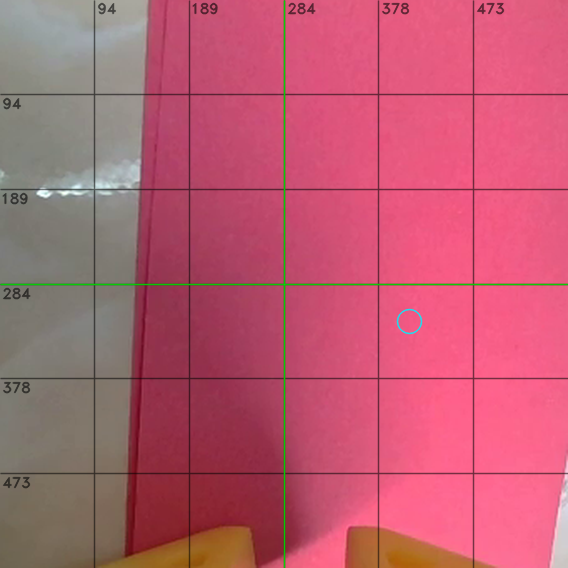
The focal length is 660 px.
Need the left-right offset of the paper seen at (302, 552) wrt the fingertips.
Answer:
Right by 1mm.
